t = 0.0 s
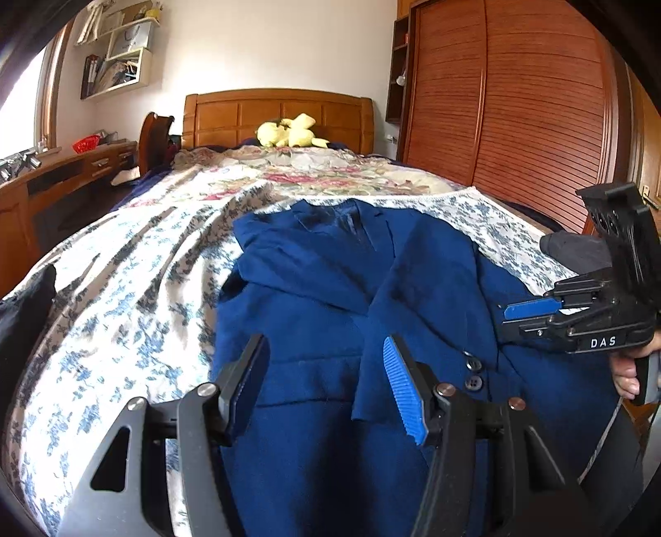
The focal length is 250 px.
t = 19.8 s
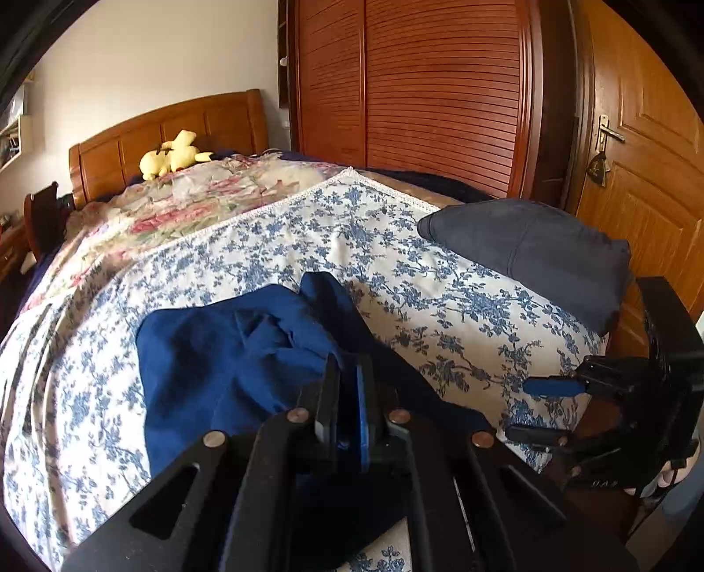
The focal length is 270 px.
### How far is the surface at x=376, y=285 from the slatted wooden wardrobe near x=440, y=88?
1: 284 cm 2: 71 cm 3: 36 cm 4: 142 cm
2

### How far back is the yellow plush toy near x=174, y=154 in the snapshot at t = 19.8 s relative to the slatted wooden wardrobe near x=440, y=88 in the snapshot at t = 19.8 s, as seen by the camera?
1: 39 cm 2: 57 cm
2

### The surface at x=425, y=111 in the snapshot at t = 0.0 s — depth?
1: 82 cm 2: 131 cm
2

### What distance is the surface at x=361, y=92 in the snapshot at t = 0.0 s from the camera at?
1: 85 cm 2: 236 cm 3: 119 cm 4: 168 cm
4

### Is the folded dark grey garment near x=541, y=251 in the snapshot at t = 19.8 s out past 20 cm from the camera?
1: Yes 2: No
1

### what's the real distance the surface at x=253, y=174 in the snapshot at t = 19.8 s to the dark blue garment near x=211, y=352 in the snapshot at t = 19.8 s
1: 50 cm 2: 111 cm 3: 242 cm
2

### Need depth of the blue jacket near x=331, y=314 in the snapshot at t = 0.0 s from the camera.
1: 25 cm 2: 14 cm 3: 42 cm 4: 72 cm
1

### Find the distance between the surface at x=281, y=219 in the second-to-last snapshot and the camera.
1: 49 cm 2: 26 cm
1

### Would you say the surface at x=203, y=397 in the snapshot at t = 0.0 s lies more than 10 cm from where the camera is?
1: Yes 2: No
2

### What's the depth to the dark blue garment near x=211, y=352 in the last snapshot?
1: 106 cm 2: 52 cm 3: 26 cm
3

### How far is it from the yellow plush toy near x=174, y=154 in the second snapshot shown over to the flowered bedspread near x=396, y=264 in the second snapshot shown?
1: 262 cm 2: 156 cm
2

